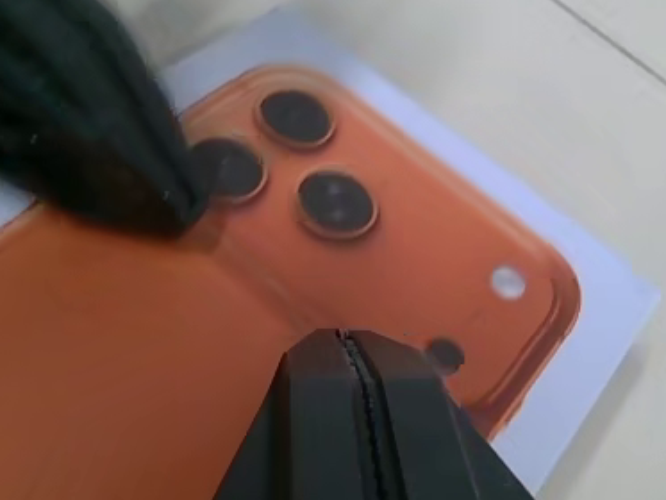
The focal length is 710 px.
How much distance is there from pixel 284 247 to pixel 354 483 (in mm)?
65

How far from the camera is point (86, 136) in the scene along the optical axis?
9.8 centimetres

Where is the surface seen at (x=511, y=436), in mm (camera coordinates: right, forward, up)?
(29, 114, -30)

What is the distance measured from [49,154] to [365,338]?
0.052 metres

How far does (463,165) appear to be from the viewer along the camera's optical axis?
0.478 ft

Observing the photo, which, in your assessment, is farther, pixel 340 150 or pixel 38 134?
pixel 340 150

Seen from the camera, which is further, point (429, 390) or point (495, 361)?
point (495, 361)

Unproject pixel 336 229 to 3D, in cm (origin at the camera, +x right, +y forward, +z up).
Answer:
(0.0, 12.8, 0.3)

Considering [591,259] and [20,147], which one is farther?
[591,259]

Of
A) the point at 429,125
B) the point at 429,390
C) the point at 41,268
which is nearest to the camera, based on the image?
the point at 429,390

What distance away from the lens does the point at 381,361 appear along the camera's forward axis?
8.0cm

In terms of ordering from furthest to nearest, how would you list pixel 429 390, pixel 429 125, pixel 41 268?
pixel 429 125 → pixel 41 268 → pixel 429 390

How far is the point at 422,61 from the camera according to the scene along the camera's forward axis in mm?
203

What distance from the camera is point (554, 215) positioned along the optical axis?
0.477 ft

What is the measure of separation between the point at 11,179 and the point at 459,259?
0.078m

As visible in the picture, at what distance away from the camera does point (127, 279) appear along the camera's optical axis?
0.351ft

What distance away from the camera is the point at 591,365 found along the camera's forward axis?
0.417 ft

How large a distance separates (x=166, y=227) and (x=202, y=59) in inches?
1.86

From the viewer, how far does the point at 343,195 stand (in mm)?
132

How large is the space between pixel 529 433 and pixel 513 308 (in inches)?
0.90

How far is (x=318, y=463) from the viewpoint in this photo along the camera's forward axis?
2.50 inches

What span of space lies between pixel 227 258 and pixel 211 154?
0.86 inches

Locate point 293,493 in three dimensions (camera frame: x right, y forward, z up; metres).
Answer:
(-0.003, 0.060, -0.021)
